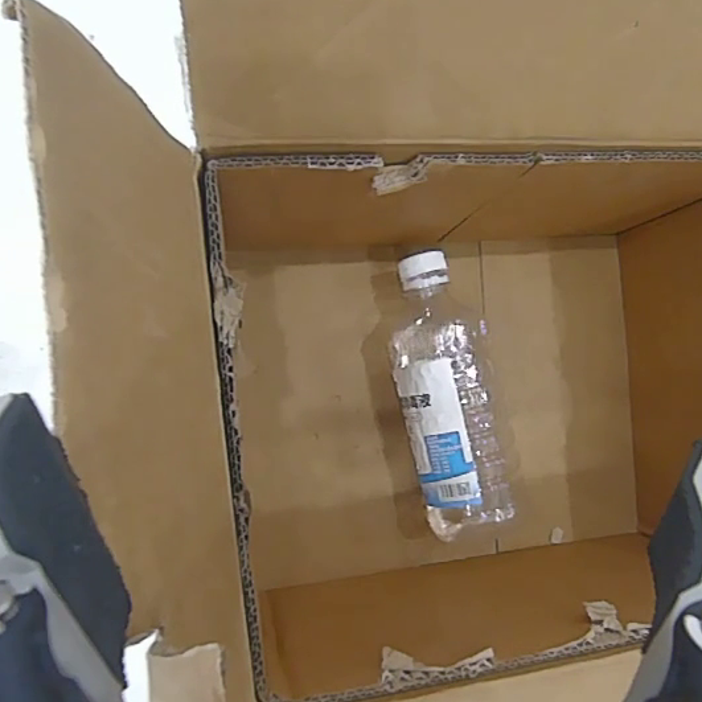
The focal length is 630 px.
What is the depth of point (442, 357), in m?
0.39
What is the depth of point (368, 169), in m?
0.27
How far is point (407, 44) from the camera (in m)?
0.24
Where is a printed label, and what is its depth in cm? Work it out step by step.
Pixel: (429, 395)
Edge pixels: (420, 361), (455, 506)
Size in pixels = √((455 - 420)² + (506 - 361)²) = 149 px
Real size ≈ 9.1 cm
Depth = focal length × real size / size in pixels = 630 × 9.1 / 149 = 38.5 cm
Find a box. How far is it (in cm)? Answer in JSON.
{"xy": [558, 37], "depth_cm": 24.6}
